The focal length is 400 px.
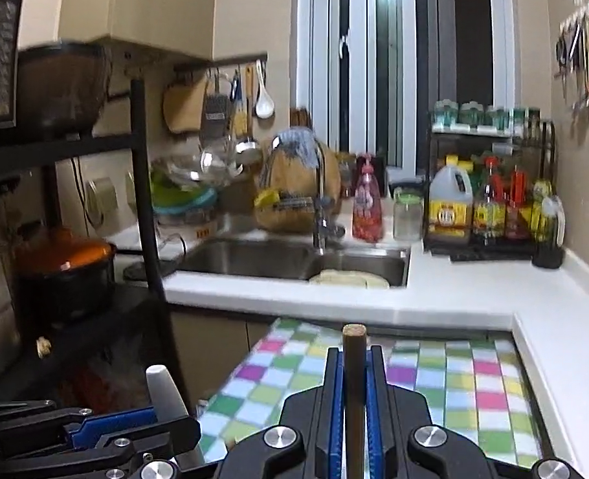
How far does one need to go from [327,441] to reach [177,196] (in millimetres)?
1264

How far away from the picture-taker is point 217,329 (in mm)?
933

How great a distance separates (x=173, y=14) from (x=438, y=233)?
1.08 m

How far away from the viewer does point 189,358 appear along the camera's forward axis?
3.239 feet

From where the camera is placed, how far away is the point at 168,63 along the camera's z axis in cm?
133.5

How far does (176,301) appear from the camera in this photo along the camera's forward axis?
94.2 cm

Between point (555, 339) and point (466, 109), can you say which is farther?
point (466, 109)

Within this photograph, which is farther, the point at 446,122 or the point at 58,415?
the point at 446,122

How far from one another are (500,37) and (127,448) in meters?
1.46

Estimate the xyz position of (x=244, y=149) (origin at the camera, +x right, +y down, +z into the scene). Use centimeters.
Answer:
(-17.6, -30.8, 133.2)

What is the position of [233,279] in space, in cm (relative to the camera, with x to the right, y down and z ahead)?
(-15.2, 9.8, 97.1)

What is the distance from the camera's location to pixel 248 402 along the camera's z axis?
580 mm

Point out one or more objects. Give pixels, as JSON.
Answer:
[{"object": "chopstick", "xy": [353, 423]}]

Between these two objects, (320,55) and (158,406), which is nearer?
(158,406)

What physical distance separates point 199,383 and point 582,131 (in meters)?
1.21

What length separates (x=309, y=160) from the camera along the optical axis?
3.675 ft

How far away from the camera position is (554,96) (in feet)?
3.24

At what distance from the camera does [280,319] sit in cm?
85.2
